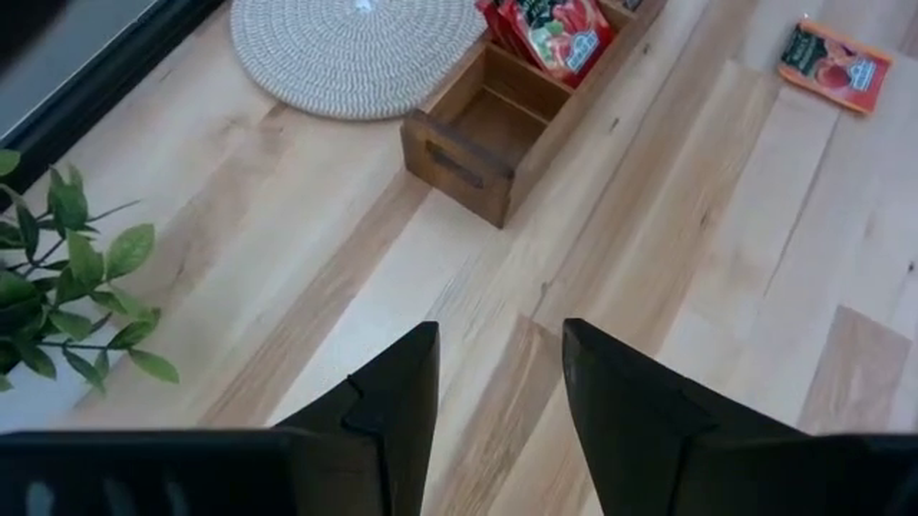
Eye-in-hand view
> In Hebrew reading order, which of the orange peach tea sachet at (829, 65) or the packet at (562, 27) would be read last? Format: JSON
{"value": "the packet"}
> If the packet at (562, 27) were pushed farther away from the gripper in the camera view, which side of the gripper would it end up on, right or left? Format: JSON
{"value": "right"}
